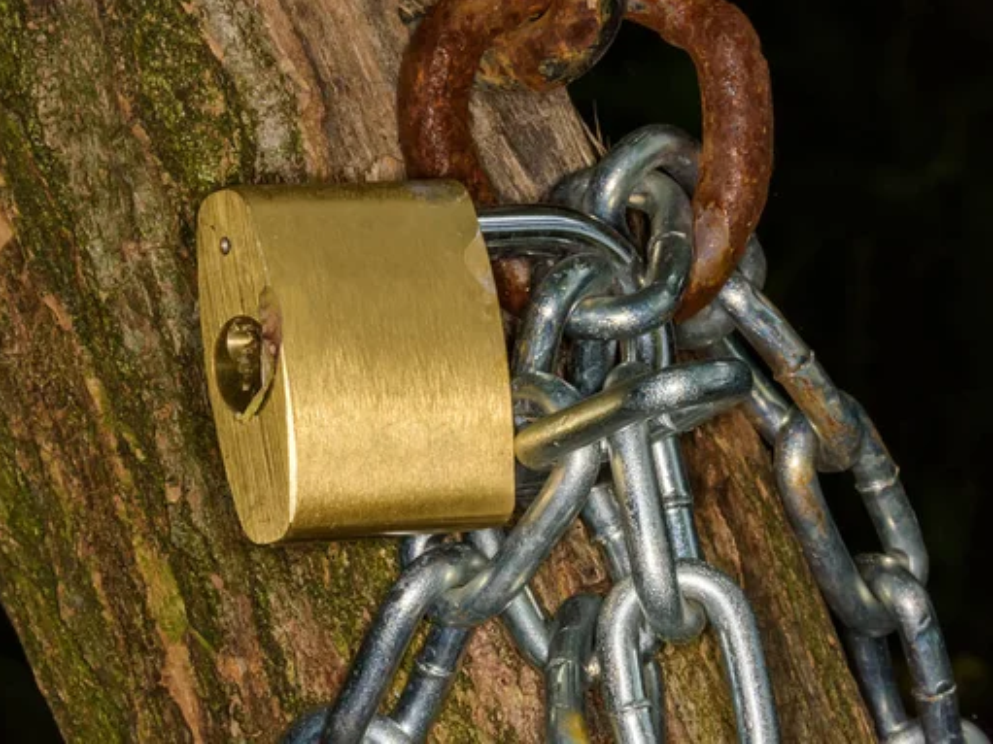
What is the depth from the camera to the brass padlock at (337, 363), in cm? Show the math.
Edges: (355, 184), (355, 538)
Real size across the view ~ 4.9 cm
Size in pixels = 538 - 184 = 354 px
Focal length ~ 3880 px
Depth = focal length * real size / size in pixels = 3880 * 4.9 / 354 = 53.7 cm
